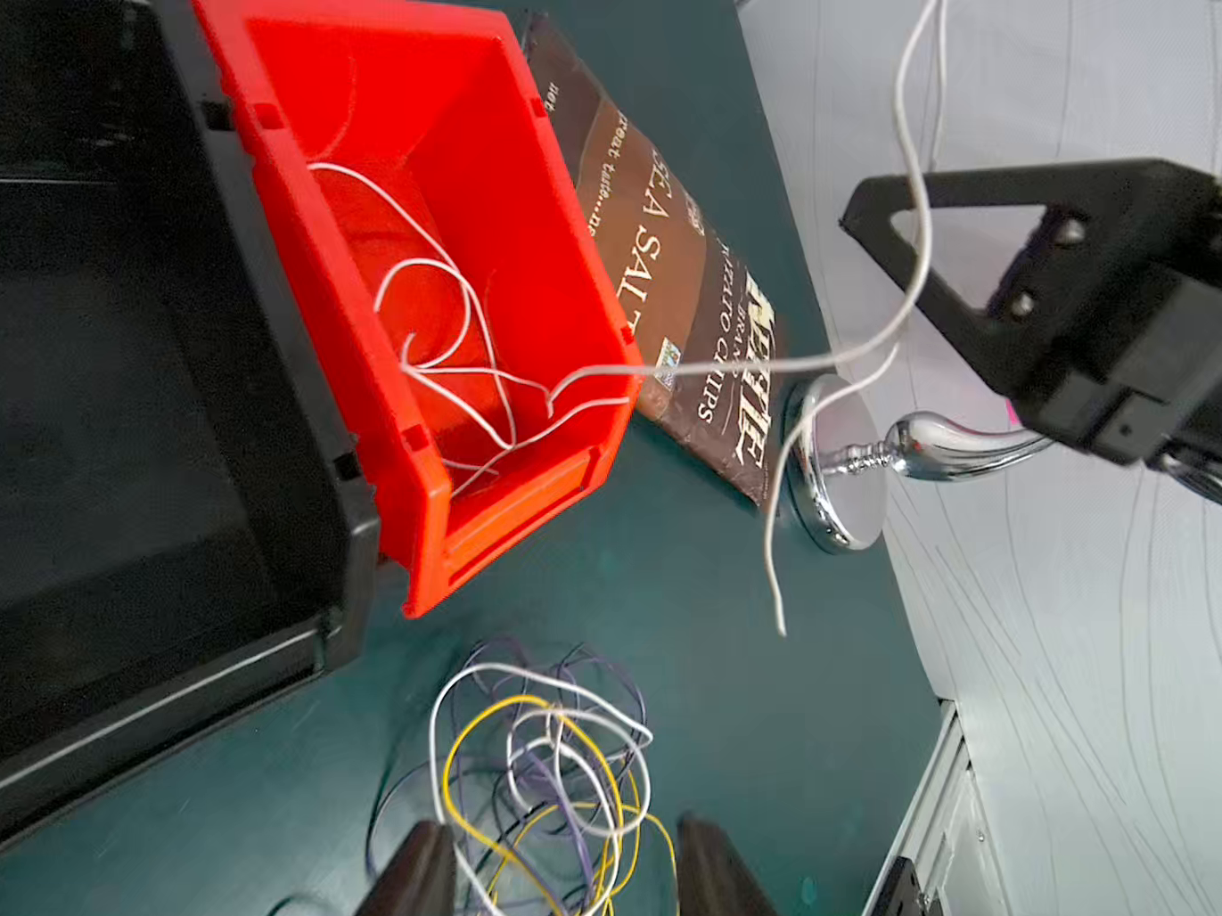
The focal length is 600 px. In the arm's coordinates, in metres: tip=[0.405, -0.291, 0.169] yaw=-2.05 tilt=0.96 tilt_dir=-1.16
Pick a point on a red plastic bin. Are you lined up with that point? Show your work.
Red plastic bin: pixel (383, 86)
Going straight down, the gripper lands at: (267, 751)
Gap right in the image ≈ 0.002 m
Gap up in the image ≈ 0.220 m
Image right, in the arm's axes = (cos(yaw), sin(yaw)) = (cos(-2.05), sin(-2.05)) = (-0.461, -0.887)
Image up, in the arm's axes = (-sin(yaw), cos(yaw)) = (0.887, -0.461)
Move = gap right * image right + gap up * image up = 0.002 * (-0.461, -0.887) + 0.220 * (0.887, -0.461) = (0.194, -0.103) m
Goal = tip + move = (0.405, -0.291) + (0.194, -0.103) = (0.599, -0.394) m
Length of the move = sqrt(0.194^2 + (-0.103)^2) = 0.220 m
Lined up (within 0.02 m)? 0.220 >= 0.02, so no
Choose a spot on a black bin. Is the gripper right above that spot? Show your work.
Black bin: pixel (51, 521)
Going straight down, the gripper lands at: (267, 751)
Gap right in the image ≈ -0.068 m
Gap up in the image ≈ 0.067 m
Image right, in the arm's axes = (cos(yaw), sin(yaw)) = (cos(-2.05), sin(-2.05)) = (-0.461, -0.887)
Image up, in the arm's axes = (-sin(yaw), cos(yaw)) = (0.887, -0.461)
Move = gap right * image right + gap up * image up = -0.068 * (-0.461, -0.887) + 0.067 * (0.887, -0.461) = (0.091, 0.029) m
Goal = tip + move = (0.405, -0.291) + (0.091, 0.029) = (0.496, -0.262) m
Length of the move = sqrt(0.091^2 + 0.029^2) = 0.096 m
Lined up (within 0.02 m)? 0.096 >= 0.02, so no
